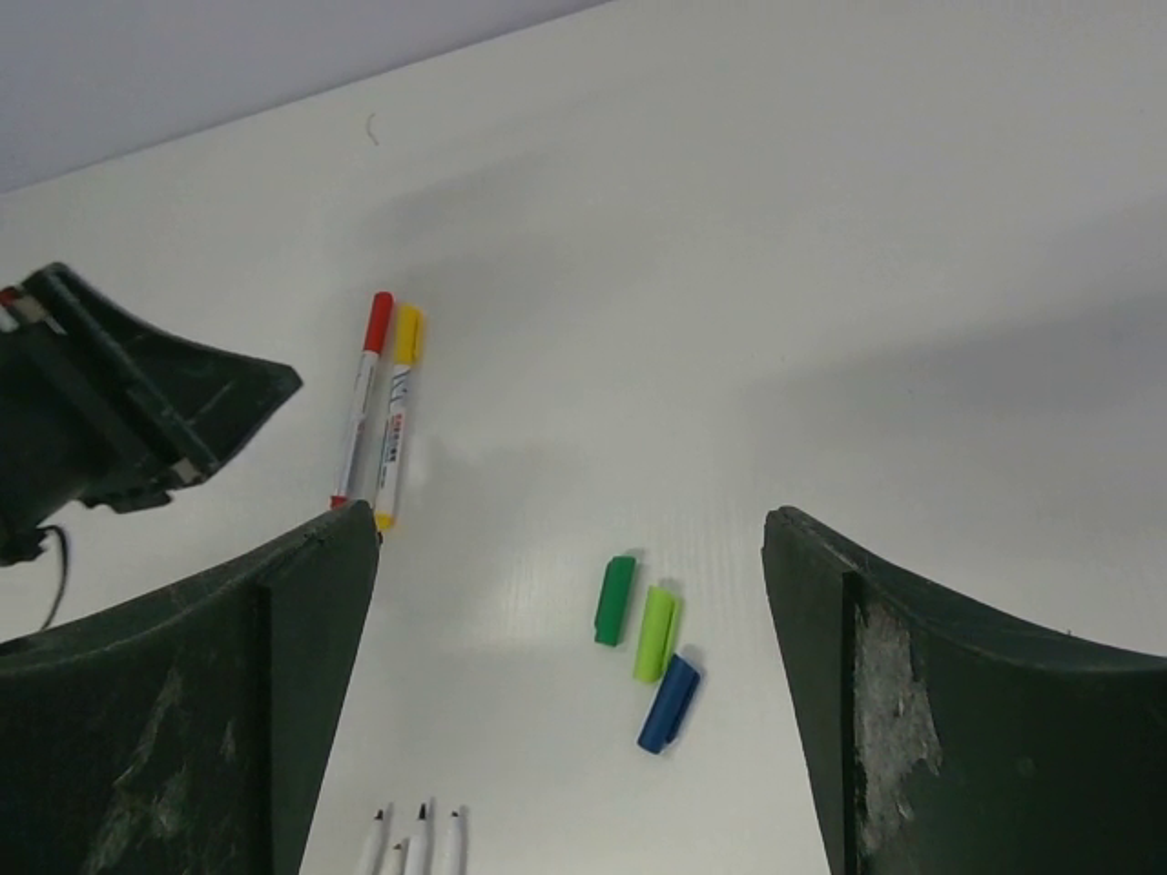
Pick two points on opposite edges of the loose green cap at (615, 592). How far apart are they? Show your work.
Real span ≈ 4.1 cm
Edge pixels: (606, 644), (623, 554)
Span in pixels = sqrt((623 - 606)^2 + (644 - 554)^2) = 92 px
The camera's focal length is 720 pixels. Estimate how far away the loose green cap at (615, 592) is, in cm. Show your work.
Distance from the camera = focal length * real span / span in pixels = 720 * 4.1 / 92 = 32.1 cm
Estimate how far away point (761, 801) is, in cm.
28.9
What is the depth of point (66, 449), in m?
0.267
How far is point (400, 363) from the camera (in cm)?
42.9
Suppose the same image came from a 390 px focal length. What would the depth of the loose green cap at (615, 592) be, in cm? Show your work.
Distance from the camera = focal length * real span / span in pixels = 390 * 4.1 / 92 = 17.4 cm
